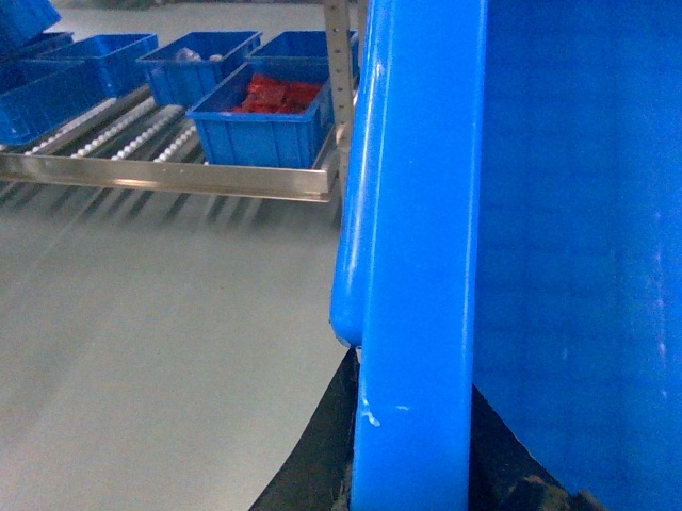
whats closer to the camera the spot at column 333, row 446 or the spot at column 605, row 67 The spot at column 333, row 446.
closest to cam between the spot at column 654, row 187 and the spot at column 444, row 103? The spot at column 444, row 103.
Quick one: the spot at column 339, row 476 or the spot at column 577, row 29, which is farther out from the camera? The spot at column 577, row 29.
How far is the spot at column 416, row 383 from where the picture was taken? Approximately 6 cm.
